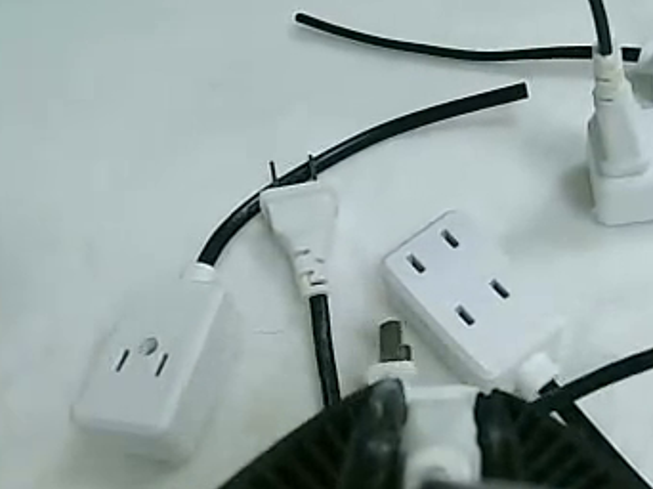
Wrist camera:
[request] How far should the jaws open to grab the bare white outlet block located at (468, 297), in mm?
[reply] The width of the bare white outlet block located at (468, 297) is 30mm.
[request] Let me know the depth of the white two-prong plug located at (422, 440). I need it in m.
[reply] The estimated depth of the white two-prong plug located at (422, 440) from the camera is 0.122m.
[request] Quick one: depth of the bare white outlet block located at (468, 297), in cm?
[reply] In this image, the depth of the bare white outlet block located at (468, 297) is roughly 23.5cm.
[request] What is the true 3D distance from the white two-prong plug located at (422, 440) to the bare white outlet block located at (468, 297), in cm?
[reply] The estimated distance from the bare white outlet block located at (468, 297) to the white two-prong plug located at (422, 440) is 11.4cm.
